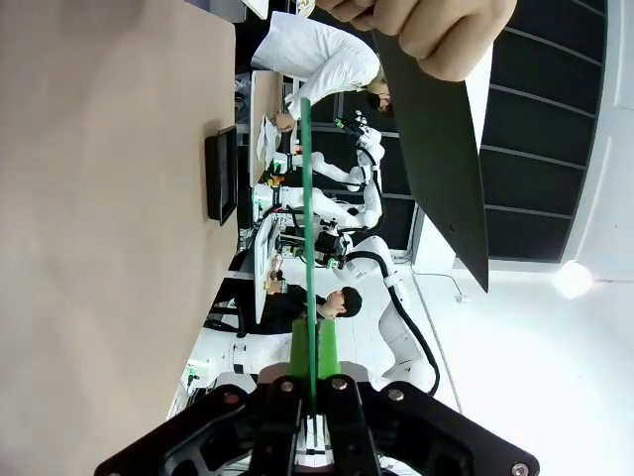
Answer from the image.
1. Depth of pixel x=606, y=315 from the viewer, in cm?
Roughly 420.8 cm.
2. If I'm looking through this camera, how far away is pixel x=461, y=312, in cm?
Roughly 441.1 cm.
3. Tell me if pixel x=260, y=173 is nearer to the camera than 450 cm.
Yes.
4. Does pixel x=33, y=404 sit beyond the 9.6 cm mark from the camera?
Yes.
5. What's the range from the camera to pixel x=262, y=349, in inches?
Roughly 36.2 in.
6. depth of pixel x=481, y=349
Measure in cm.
Roughly 380.4 cm.
